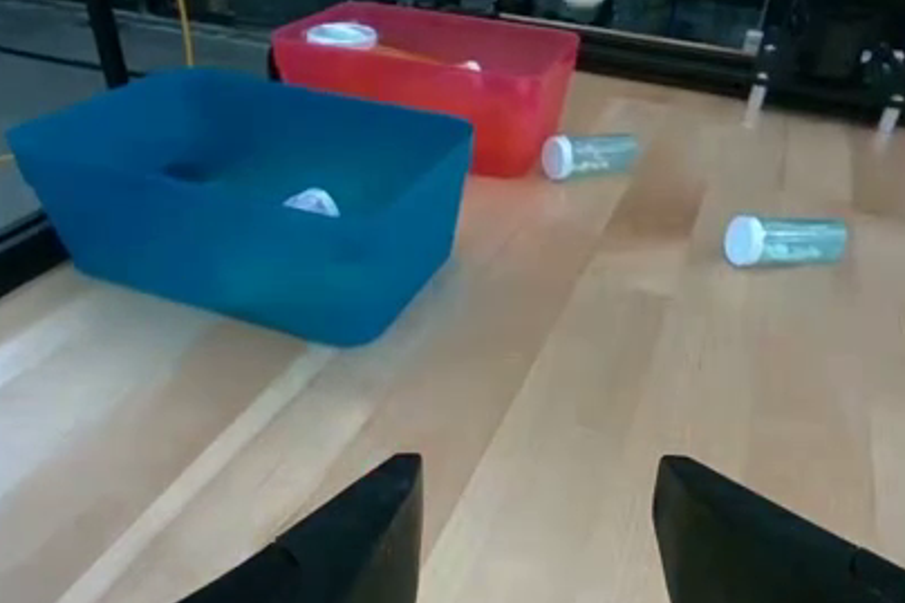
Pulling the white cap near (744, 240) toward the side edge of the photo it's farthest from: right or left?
left
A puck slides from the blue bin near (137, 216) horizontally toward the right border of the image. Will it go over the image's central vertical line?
yes
